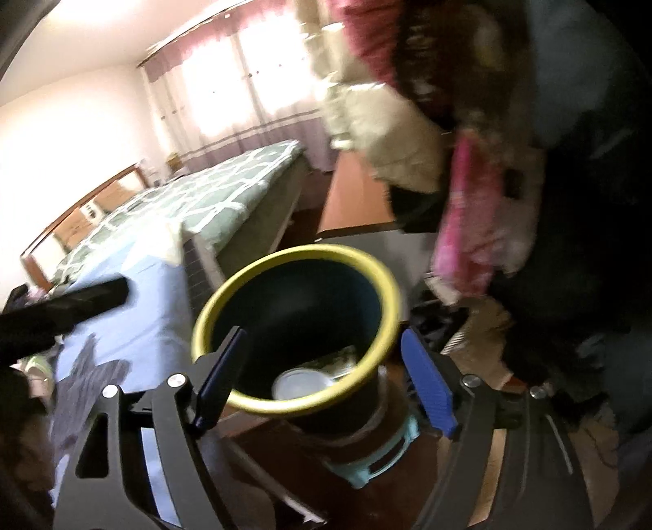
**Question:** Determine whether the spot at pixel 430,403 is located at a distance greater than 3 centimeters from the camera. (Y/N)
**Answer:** Y

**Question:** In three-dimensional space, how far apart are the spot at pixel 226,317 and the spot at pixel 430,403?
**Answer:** The estimated distance from the spot at pixel 430,403 to the spot at pixel 226,317 is 29.4 centimeters.

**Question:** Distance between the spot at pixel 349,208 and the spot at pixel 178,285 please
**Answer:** In the real scene, the spot at pixel 349,208 and the spot at pixel 178,285 are separated by 52.2 centimeters, point to point.

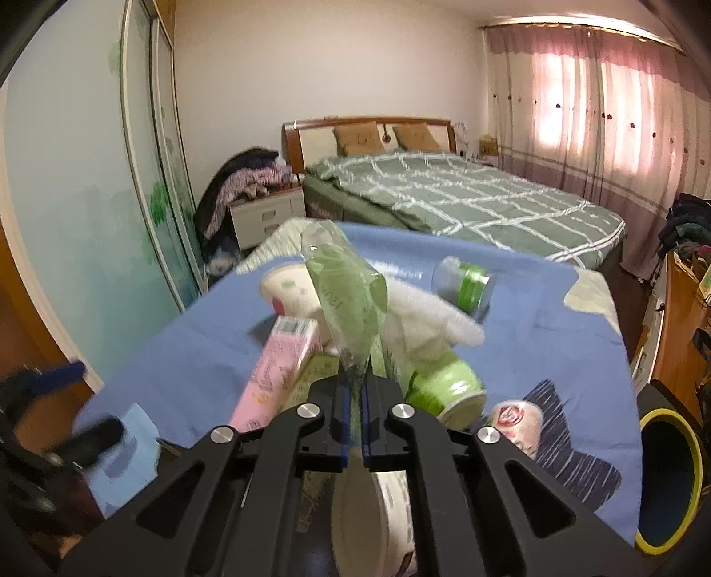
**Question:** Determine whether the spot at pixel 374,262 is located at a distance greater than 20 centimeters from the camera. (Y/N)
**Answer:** Y

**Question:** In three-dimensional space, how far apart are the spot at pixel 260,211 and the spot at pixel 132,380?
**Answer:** The estimated distance from the spot at pixel 132,380 to the spot at pixel 260,211 is 183.7 centimeters.

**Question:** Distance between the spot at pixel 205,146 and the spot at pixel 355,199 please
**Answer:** In the real scene, the spot at pixel 205,146 and the spot at pixel 355,199 are separated by 143.7 centimeters, point to point.

